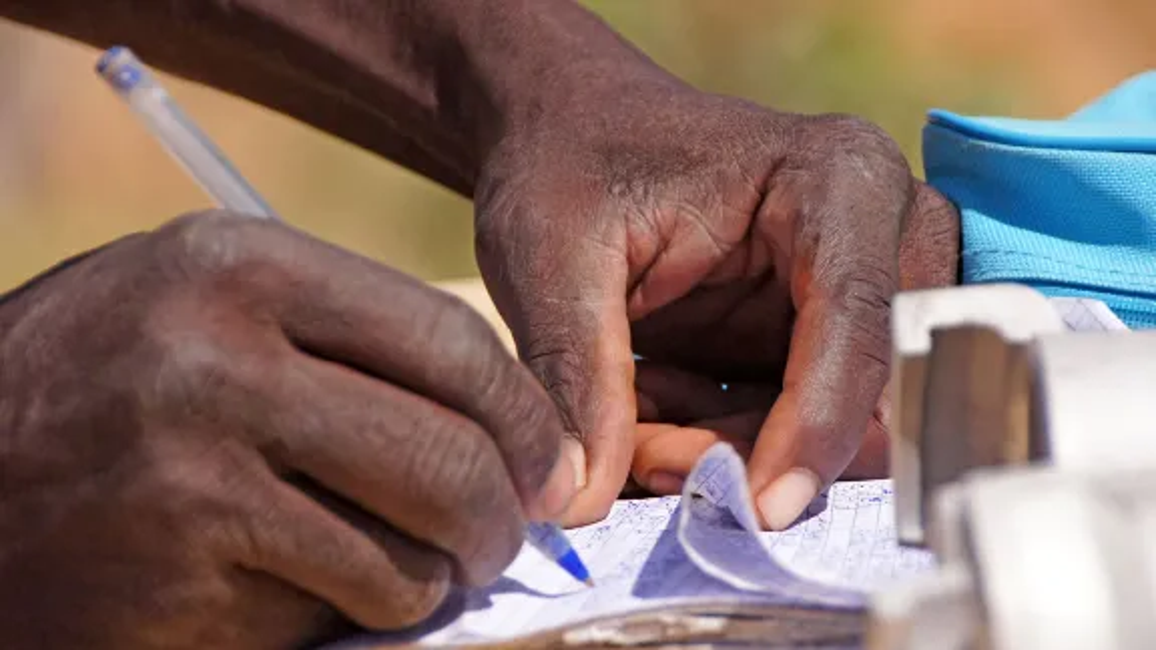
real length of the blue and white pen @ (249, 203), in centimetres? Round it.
14 centimetres.
